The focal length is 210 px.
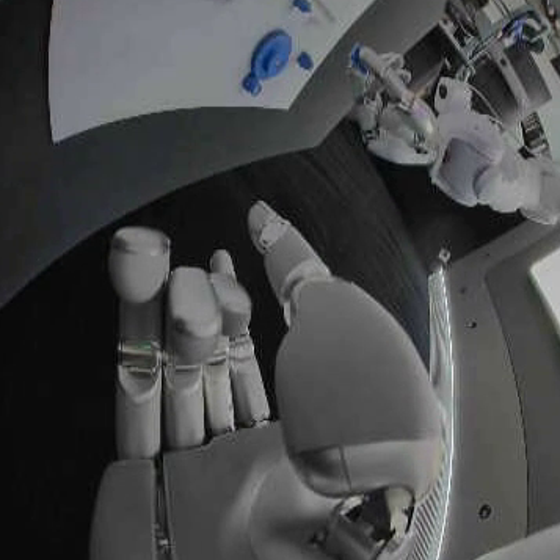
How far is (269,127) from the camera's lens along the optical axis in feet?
1.358

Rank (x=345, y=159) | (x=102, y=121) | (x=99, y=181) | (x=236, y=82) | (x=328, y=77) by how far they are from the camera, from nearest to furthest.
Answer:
1. (x=102, y=121)
2. (x=99, y=181)
3. (x=236, y=82)
4. (x=328, y=77)
5. (x=345, y=159)

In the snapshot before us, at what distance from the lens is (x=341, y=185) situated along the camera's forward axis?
1789mm

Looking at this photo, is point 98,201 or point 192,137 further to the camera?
point 192,137

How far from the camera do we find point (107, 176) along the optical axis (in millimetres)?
183

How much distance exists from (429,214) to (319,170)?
89.79 inches

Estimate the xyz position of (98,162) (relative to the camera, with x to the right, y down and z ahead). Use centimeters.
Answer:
(-18.5, -10.3, 15.7)

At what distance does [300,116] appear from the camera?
0.475 metres

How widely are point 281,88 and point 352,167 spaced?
2.030 m

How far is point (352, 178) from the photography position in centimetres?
197.5

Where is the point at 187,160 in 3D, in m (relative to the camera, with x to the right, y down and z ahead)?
(-0.144, -0.154, 0.297)

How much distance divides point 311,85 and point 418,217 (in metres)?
3.283

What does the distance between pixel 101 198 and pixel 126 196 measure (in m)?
0.044

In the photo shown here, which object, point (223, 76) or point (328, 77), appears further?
point (328, 77)

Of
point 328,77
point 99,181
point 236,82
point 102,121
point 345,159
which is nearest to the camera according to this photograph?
point 102,121

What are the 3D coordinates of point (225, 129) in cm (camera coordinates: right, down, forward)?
(-8.6, -19.8, 30.6)

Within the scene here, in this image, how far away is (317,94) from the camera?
424 mm

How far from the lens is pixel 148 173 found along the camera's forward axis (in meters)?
0.244

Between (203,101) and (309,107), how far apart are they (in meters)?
0.337

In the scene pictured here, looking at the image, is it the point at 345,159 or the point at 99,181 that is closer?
the point at 99,181

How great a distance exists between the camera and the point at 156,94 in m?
0.157

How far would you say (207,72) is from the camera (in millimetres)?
183

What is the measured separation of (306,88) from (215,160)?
0.218 meters
